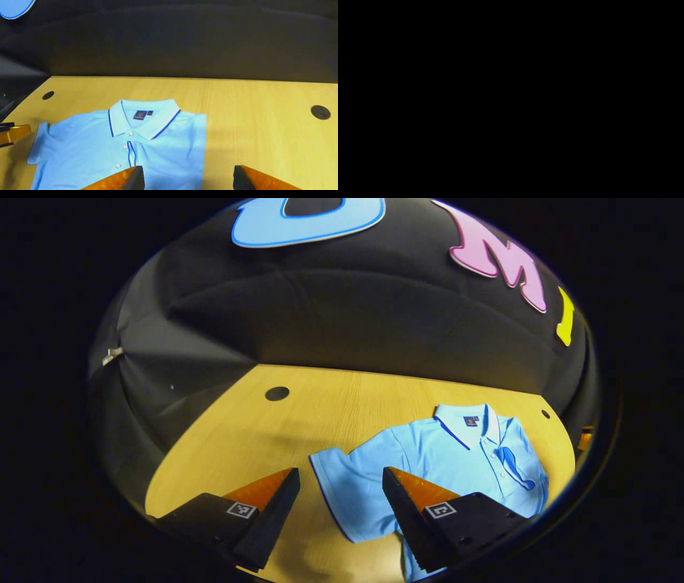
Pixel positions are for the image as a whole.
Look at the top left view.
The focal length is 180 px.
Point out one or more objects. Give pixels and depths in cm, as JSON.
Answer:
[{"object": "shirt", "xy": [91, 153], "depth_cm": 33.0}, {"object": "spread sleeve", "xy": [39, 145], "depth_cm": 35.6}]

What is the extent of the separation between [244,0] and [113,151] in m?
0.424

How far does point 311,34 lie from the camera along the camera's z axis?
29.0 cm

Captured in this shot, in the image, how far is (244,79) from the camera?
0.471m

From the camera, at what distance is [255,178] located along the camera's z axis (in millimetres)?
107

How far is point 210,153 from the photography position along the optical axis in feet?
0.973

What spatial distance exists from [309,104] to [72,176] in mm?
558

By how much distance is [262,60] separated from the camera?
397 millimetres

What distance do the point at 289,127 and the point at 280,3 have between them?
29.0cm

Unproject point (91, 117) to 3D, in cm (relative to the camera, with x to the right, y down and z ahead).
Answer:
(-20.3, 6.7, 43.3)

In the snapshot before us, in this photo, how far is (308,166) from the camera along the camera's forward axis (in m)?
0.217

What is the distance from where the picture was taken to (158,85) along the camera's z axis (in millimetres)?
511

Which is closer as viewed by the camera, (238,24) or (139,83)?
(238,24)

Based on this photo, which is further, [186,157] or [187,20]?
[187,20]

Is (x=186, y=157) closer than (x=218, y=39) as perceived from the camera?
Yes

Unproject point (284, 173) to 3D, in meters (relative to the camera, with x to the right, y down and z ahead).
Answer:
(0.187, 0.151, 0.225)

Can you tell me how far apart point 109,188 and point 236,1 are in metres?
0.375

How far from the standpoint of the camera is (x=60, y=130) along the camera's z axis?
0.409 metres
